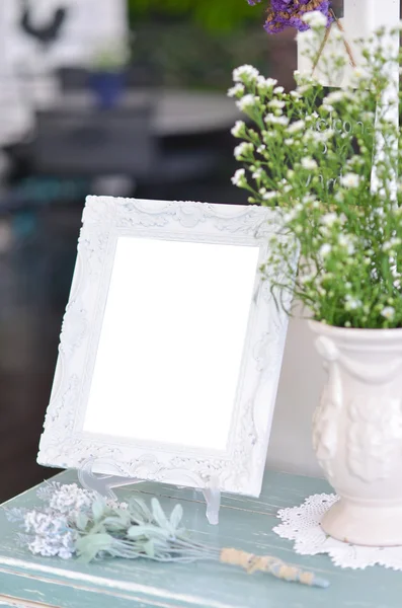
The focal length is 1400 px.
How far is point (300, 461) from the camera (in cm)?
138.2
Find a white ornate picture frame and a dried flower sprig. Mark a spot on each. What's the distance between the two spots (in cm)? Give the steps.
White ornate picture frame: at (88, 336), depth ≈ 129.4 cm
Dried flower sprig: at (129, 535), depth ≈ 116.3 cm
Difference across the image ≈ 16.8 cm
Depth difference = 129.4 − 116.3 = 13.1 cm
Distance = √(difference across the image² + depth difference²) = √(16.8² + 13.1²) = 21.3 cm
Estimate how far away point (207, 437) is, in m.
1.226
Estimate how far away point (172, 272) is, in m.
1.280
